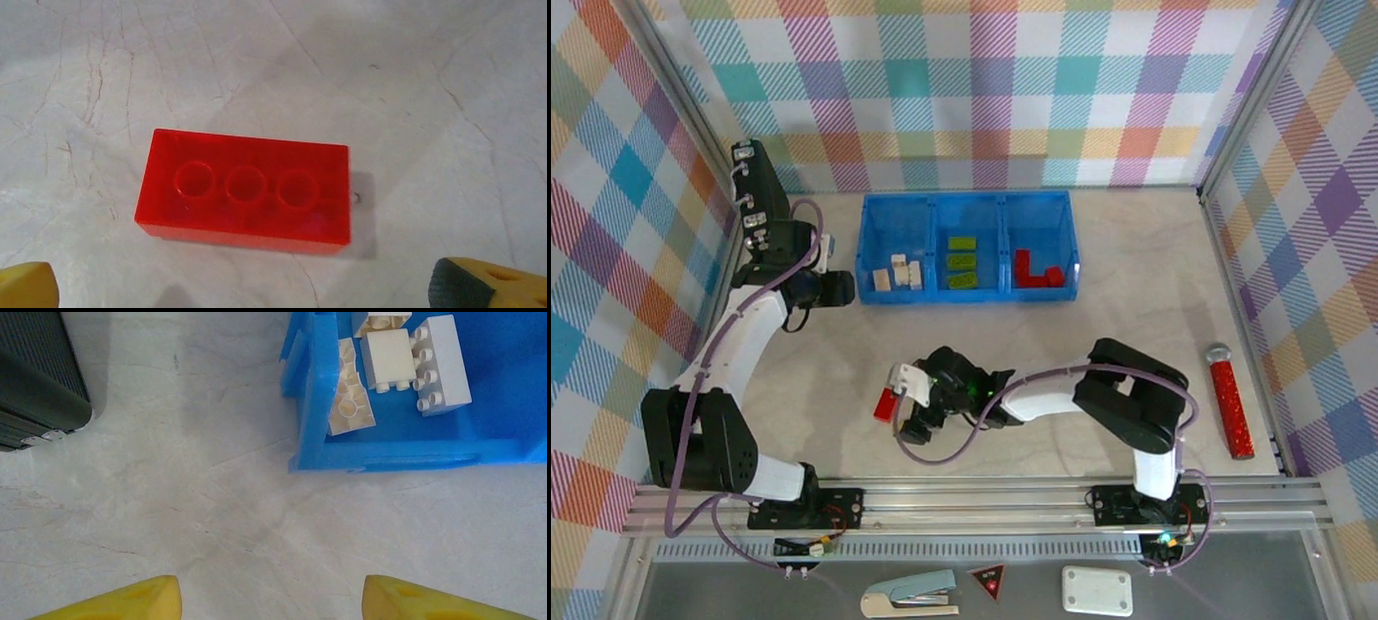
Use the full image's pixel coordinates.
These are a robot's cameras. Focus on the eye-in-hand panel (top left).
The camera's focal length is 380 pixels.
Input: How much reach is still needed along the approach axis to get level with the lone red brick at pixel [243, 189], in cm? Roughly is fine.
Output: 3 centimetres
